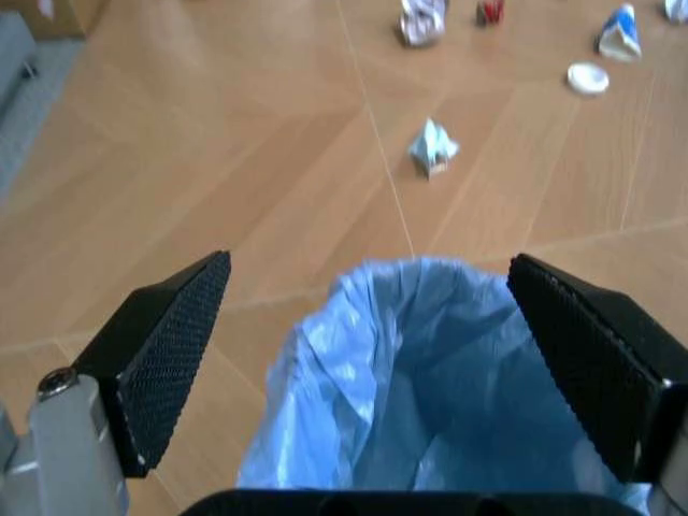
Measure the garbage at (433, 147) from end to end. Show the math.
Physical span ≈ 9.0 cm
Opposite edges: (421, 165), (446, 131)
Apparent span = √((446 - 421)² + (165 - 131)²) = 42 px
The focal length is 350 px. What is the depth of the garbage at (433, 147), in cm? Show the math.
Depth = focal length · physical span / apparent span = 350 · 9.0 / 42 = 75.0 cm
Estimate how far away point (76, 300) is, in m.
0.58
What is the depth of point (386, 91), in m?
0.87
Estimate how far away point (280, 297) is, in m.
0.58
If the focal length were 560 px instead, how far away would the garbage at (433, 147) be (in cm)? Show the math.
Depth = focal length · physical span / apparent span = 560 · 9.0 / 42 = 120.0 cm
